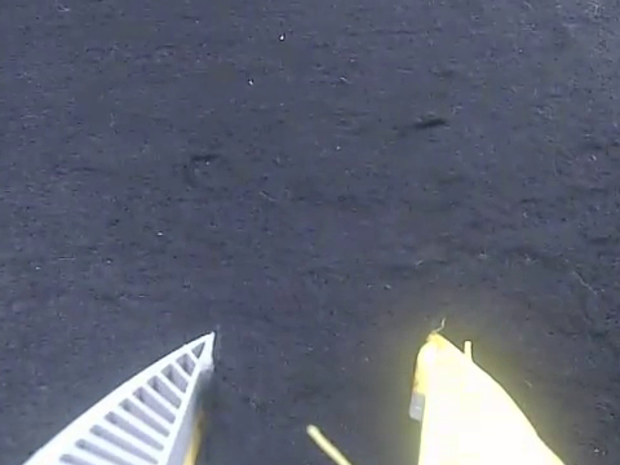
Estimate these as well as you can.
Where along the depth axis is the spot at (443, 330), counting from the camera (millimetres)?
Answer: 199
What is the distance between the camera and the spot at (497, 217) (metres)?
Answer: 0.22
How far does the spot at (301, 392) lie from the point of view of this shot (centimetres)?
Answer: 18
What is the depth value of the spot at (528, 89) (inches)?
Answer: 10
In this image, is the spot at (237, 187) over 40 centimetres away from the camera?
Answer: no
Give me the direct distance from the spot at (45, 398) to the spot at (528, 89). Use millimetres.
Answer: 219
